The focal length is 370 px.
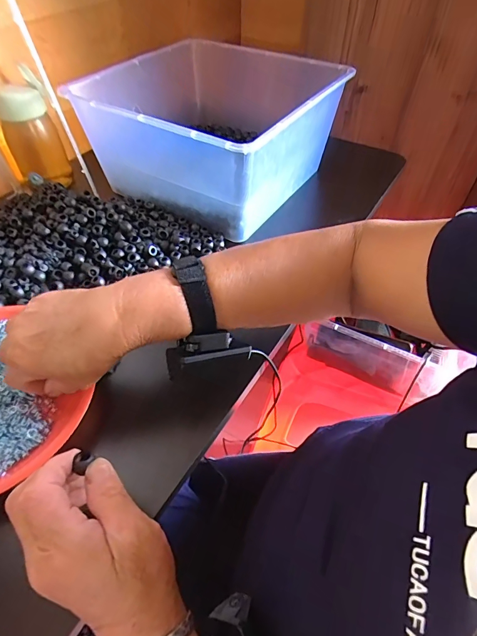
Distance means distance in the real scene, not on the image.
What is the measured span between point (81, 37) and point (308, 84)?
366mm

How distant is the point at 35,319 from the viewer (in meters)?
0.288

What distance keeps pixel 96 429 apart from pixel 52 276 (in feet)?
0.601

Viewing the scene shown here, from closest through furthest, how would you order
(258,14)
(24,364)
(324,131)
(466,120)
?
(24,364), (324,131), (466,120), (258,14)

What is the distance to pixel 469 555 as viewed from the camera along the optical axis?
0.163 metres

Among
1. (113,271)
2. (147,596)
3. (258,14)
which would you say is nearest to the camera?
(147,596)

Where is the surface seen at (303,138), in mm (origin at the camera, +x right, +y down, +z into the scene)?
(87, -241, 497)

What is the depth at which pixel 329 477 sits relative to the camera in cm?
32.7

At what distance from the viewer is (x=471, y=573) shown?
0.159 metres

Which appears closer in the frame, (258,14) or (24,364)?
(24,364)

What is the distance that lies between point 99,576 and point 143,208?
1.446ft

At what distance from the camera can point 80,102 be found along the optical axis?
0.467 m

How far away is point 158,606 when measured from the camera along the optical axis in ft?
0.736

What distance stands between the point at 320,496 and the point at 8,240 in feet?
1.487

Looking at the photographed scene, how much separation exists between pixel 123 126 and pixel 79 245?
0.152m

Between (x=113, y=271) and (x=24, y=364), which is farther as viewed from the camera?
(x=113, y=271)

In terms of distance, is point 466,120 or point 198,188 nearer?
point 198,188

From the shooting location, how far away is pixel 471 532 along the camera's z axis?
167mm

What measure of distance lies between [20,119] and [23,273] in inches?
9.34

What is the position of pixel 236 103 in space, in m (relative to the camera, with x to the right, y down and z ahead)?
(-0.004, -0.405, 0.702)

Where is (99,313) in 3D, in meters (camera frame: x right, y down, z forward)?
(-0.105, -0.003, 0.280)

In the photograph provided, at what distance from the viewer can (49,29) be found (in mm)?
535

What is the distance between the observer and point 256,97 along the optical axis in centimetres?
67.4
